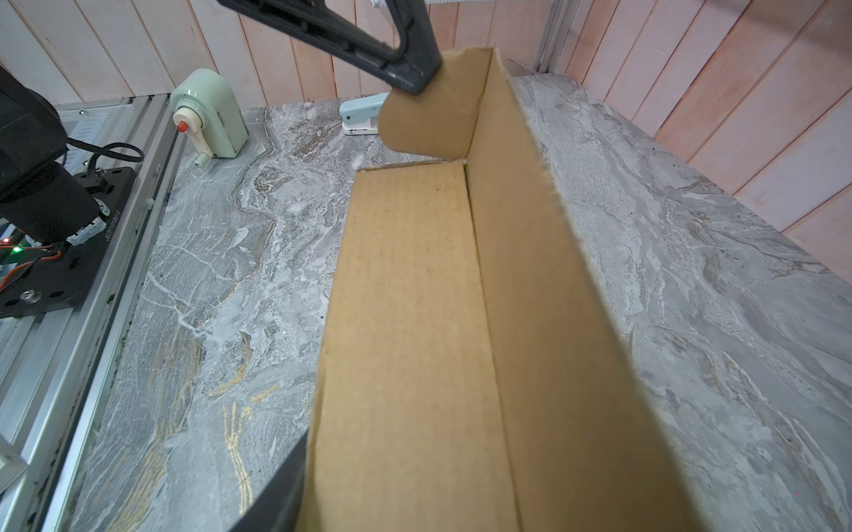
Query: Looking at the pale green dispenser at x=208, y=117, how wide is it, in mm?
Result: My estimate is 82 mm.
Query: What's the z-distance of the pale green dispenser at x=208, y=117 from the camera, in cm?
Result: That's 37.6 cm.
